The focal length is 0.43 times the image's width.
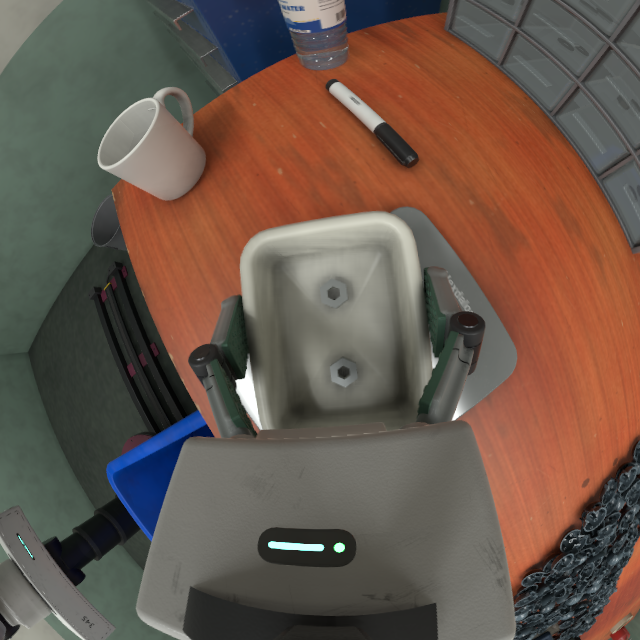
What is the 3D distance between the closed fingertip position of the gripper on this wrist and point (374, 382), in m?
0.060

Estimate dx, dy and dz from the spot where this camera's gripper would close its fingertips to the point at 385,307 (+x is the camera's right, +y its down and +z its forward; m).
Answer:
(0.035, 0.002, 0.015)

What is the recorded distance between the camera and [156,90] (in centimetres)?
68.4

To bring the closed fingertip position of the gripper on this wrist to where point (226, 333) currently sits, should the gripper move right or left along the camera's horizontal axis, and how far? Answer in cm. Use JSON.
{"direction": "left", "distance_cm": 5.4}

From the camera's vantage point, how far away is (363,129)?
0.738 feet

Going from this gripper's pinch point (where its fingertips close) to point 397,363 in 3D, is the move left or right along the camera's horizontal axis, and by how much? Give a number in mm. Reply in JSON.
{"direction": "right", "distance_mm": 42}

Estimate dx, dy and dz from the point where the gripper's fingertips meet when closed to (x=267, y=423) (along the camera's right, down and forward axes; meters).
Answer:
(-0.037, 0.069, -0.011)

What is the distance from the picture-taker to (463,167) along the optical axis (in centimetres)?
21.0

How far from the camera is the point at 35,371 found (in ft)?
4.379

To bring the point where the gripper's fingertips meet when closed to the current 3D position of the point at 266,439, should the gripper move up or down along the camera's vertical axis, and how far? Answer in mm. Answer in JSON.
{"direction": "down", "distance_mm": 40}

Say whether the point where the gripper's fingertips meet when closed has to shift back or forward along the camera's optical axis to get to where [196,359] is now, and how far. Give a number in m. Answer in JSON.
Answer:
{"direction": "back", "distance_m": 0.043}

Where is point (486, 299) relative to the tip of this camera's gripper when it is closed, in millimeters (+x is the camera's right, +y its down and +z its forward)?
(126, -6, 35)

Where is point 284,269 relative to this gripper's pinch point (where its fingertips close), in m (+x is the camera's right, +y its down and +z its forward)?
(-0.032, -0.024, 0.025)

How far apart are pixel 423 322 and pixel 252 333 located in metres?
0.092

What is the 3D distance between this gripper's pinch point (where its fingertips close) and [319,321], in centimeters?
2.6

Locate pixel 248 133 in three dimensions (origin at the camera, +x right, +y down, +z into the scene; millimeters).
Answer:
(-77, -202, 243)

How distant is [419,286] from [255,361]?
0.097 meters

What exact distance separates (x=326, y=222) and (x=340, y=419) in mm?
117

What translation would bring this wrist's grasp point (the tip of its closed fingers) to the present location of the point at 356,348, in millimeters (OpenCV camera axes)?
(16, 29, 18)

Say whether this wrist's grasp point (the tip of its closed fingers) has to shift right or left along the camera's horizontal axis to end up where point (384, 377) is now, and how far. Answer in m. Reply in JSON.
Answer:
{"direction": "right", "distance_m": 0.034}
